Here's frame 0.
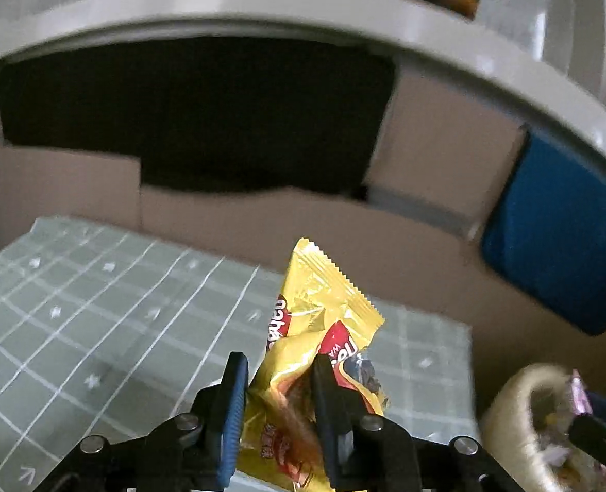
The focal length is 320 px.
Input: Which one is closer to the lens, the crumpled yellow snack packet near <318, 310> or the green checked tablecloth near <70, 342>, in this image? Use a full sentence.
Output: Of the green checked tablecloth near <70, 342> and the crumpled yellow snack packet near <318, 310>, the one nearer the lens is the crumpled yellow snack packet.
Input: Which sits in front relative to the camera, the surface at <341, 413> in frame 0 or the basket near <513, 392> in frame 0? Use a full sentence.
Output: For the surface at <341, 413> in frame 0 versus the basket near <513, 392> in frame 0, closer to the camera is the surface at <341, 413> in frame 0.
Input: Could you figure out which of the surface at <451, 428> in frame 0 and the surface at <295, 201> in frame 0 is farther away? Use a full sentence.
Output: Between the surface at <451, 428> in frame 0 and the surface at <295, 201> in frame 0, the one lying at greater depth is the surface at <295, 201> in frame 0.
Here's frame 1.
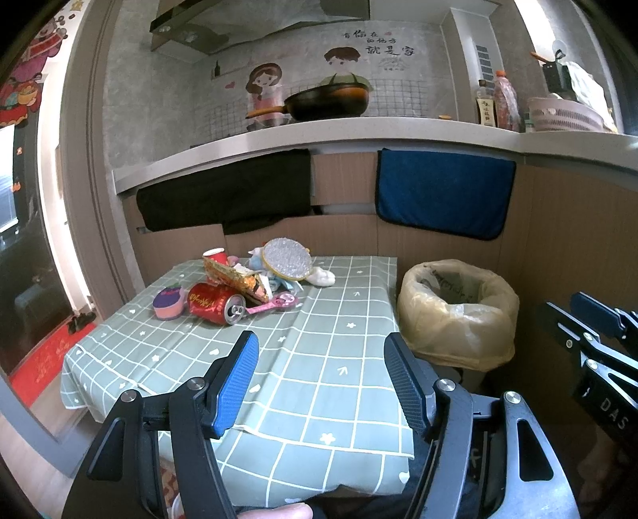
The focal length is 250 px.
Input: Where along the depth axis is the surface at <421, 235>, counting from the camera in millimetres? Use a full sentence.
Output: Relative to the camera, the surface at <421, 235> sits at a depth of 586 mm.
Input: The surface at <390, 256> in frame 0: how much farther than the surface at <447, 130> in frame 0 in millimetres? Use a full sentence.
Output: The additional distance from the camera to the surface at <390, 256> in frame 0, beyond the surface at <447, 130> in frame 0, is 74 mm.
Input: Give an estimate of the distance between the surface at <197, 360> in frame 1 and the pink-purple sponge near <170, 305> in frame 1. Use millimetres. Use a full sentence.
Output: The Euclidean distance from the surface at <197, 360> in frame 1 to the pink-purple sponge near <170, 305> in frame 1 measures 152 mm.
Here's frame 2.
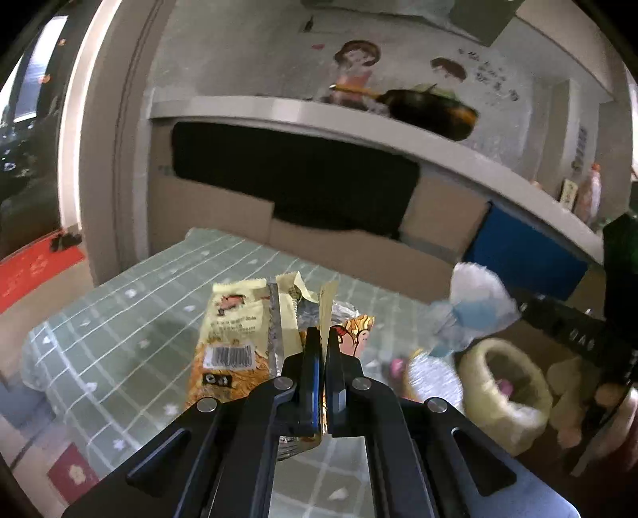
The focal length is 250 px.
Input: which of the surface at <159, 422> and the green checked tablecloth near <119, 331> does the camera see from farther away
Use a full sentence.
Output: For the surface at <159, 422> versus the green checked tablecloth near <119, 331>, the deeper object is the green checked tablecloth near <119, 331>.
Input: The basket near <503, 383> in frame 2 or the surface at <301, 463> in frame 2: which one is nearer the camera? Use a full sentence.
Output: Weighing the basket near <503, 383> in frame 2 against the surface at <301, 463> in frame 2 for camera distance, the nearer is the surface at <301, 463> in frame 2.
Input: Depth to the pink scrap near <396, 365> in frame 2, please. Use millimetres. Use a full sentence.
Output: The pink scrap near <396, 365> in frame 2 appears at a camera distance of 315 mm.
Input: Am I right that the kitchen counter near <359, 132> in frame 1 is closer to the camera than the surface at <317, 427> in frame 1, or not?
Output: Nope
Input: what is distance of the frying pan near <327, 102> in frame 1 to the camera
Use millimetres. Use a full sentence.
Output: The frying pan near <327, 102> in frame 1 appears at a camera distance of 648 mm.
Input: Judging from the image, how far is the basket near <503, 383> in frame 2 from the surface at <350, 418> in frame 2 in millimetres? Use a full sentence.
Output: Between the basket near <503, 383> in frame 2 and the surface at <350, 418> in frame 2, the distance is 458 mm.
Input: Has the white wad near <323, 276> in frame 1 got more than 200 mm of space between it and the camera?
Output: Yep
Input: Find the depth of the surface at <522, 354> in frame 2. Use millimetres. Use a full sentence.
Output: The camera depth at the surface at <522, 354> in frame 2 is 382 mm.
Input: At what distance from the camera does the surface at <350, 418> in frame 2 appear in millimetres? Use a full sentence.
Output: As far as I can tell, the surface at <350, 418> in frame 2 is 67 mm from the camera.
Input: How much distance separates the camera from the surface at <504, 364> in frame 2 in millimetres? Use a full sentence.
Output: The surface at <504, 364> in frame 2 sits 395 mm from the camera.
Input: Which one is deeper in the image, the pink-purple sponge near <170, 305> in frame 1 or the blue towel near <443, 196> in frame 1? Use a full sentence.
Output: Between the pink-purple sponge near <170, 305> in frame 1 and the blue towel near <443, 196> in frame 1, the one that lies farther from the camera is the blue towel.
